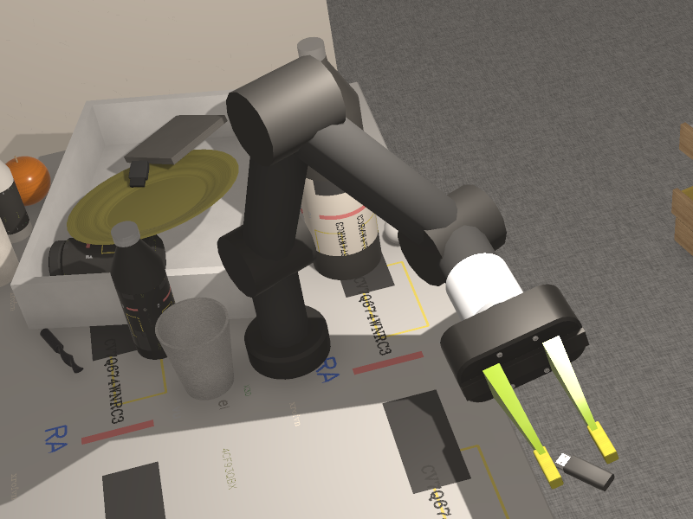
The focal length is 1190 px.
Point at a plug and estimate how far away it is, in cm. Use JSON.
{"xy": [585, 471], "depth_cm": 93.9}
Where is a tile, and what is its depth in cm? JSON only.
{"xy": [176, 138], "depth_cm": 162.6}
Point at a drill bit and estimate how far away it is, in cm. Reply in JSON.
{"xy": [59, 349], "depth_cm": 142.6}
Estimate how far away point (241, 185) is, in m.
1.645
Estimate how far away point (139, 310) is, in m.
1.355
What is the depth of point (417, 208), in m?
1.128
